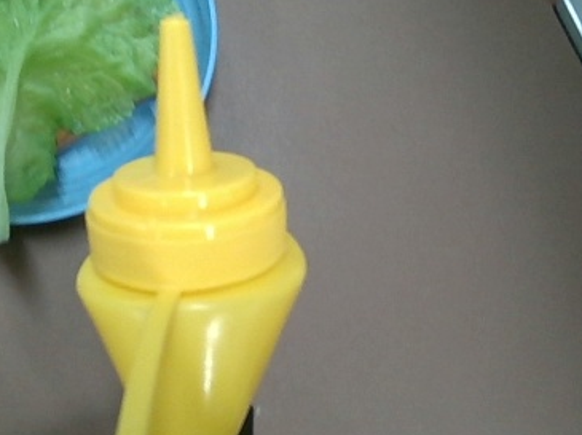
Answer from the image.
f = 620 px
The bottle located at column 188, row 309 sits 11 cm from the camera.
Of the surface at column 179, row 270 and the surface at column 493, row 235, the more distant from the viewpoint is the surface at column 493, row 235.
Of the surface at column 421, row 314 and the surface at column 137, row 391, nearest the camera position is the surface at column 137, row 391.
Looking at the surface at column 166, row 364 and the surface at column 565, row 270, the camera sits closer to the surface at column 166, row 364.
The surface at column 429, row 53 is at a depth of 37 cm.
